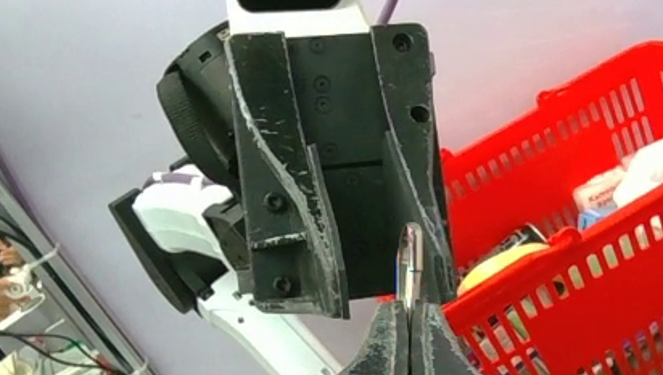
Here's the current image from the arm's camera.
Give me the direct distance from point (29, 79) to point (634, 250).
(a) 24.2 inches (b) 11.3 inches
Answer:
(a) 24.2 inches
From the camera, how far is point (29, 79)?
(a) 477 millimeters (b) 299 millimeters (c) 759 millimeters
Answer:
(c) 759 millimeters
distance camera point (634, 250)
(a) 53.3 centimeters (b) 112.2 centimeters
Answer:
(a) 53.3 centimeters
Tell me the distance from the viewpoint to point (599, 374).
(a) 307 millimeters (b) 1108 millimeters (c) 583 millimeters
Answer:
(c) 583 millimeters
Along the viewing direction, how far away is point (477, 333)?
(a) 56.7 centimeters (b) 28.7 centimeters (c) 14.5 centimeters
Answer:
(a) 56.7 centimeters
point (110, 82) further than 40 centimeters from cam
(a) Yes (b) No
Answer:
(a) Yes
